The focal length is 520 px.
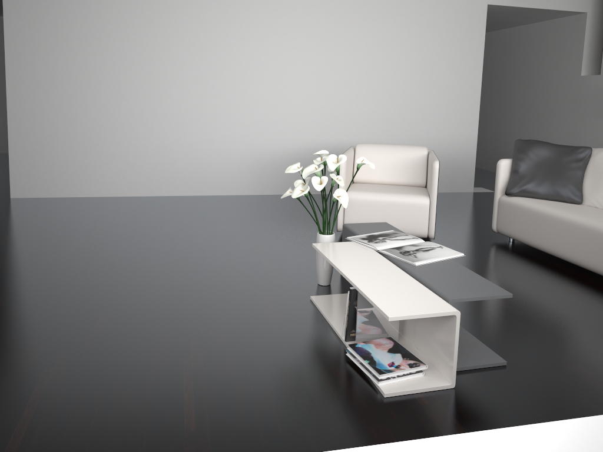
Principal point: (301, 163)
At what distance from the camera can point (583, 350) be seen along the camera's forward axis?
2.35 metres

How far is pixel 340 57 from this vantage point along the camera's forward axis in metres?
5.82

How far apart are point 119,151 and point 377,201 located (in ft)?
9.48

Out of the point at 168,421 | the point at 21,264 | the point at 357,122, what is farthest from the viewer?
the point at 357,122

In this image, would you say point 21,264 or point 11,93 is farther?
point 11,93

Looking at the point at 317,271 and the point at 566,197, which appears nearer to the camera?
the point at 317,271

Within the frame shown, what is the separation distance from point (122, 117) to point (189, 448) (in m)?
4.26

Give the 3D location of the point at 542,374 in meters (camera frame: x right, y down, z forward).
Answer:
(0.99, 0.87, 2.14)

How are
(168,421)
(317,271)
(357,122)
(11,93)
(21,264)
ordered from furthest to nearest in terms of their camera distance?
(357,122)
(11,93)
(21,264)
(317,271)
(168,421)

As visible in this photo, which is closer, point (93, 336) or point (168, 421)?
point (168, 421)

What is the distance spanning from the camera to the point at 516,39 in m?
7.83

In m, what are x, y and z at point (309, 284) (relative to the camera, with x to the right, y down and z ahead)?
(0.05, 0.72, 3.07)

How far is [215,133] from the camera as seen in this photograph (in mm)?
5609

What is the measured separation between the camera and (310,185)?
5.93 m

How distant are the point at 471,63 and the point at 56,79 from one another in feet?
15.1

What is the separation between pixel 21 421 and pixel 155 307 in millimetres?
971

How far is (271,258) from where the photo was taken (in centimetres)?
354

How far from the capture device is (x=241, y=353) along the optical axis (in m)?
2.23

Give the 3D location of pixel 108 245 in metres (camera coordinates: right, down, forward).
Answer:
(-1.38, 0.59, 3.72)

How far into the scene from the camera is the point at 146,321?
98.8 inches

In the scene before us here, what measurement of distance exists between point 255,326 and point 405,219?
1.82 meters

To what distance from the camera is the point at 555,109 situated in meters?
7.02

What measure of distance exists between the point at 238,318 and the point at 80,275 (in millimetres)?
1141
